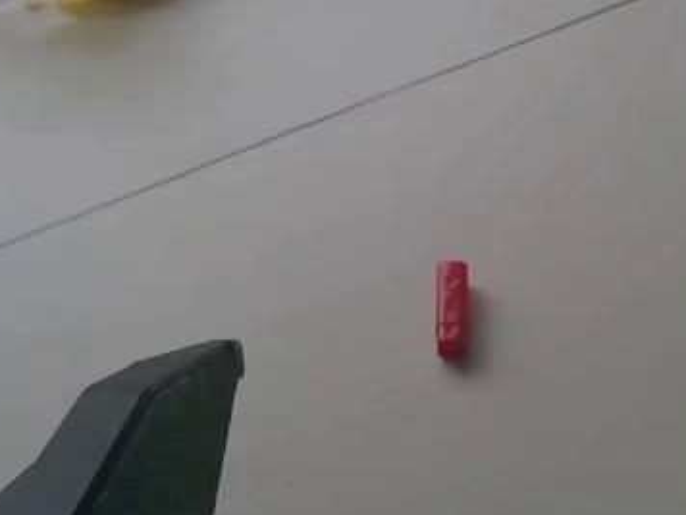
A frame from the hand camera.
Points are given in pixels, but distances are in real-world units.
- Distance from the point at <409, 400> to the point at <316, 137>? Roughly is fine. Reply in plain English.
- Measured in 3D, the distance from the point at <316, 137> to the point at <409, 400> is 0.12 m.
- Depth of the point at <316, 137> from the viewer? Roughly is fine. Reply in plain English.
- The depth of the point at <316, 137> is 0.29 m.
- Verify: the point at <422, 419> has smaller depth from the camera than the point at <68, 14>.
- Yes.
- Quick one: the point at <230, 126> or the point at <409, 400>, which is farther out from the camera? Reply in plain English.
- In terms of distance to the camera, between the point at <409, 400> and the point at <230, 126> the larger belongs to the point at <230, 126>.
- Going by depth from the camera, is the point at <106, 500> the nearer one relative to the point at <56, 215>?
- Yes.
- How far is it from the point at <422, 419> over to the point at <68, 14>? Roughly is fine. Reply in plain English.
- The Euclidean distance from the point at <422, 419> to the point at <68, 14> measures 0.29 m.
